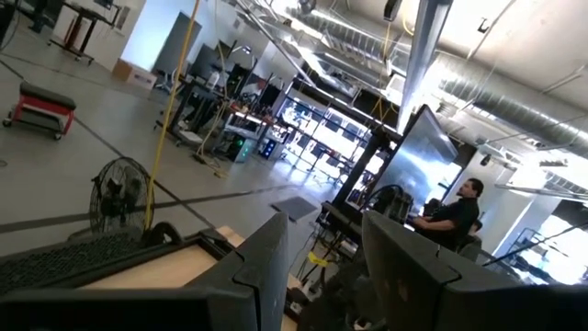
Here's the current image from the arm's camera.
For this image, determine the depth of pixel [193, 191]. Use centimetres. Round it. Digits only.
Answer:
318
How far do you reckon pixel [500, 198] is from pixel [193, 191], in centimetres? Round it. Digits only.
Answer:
500
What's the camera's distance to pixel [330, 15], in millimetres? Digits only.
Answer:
4259
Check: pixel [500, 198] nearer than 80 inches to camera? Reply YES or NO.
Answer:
NO.
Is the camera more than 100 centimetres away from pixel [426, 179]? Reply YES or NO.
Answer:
YES.
